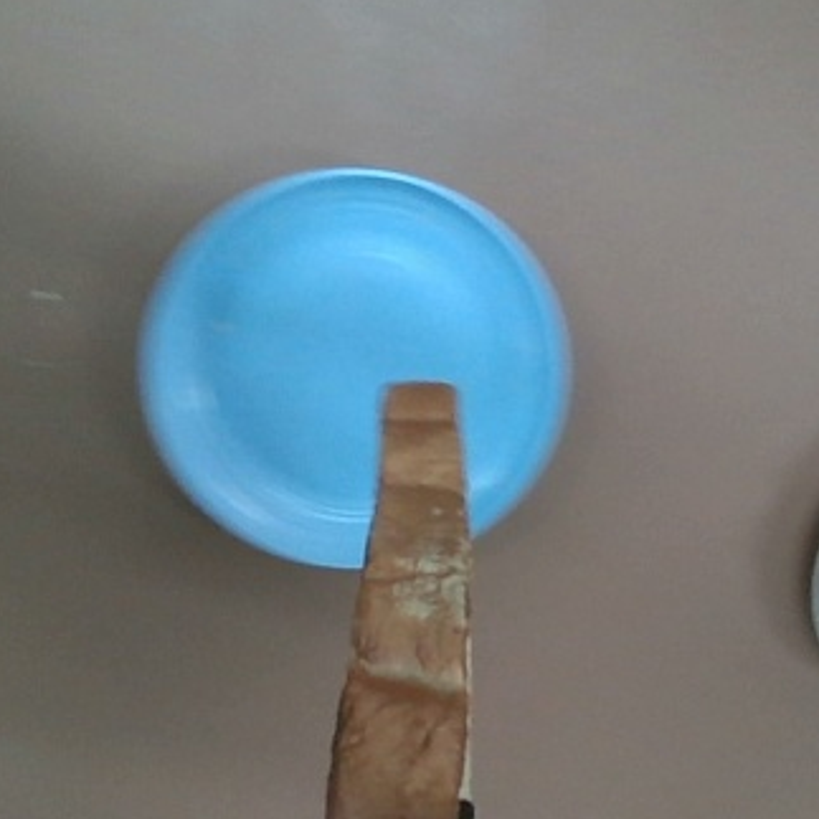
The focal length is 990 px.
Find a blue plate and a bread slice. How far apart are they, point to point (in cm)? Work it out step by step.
Blue plate: pixel (335, 285), depth ≈ 47.9 cm
Bread slice: pixel (401, 708), depth ≈ 14.3 cm
Gap in the image plane ≈ 14.0 cm
Depth gap = 47.9 - 14.3 = 33.6 cm
Straight-line distance = sqrt(gap in the image plane^2 + depth gap^2) = sqrt(14.0^2 + 33.6^2) = 36.4 cm
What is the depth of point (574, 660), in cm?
59.1
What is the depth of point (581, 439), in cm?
53.7
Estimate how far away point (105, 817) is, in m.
0.579
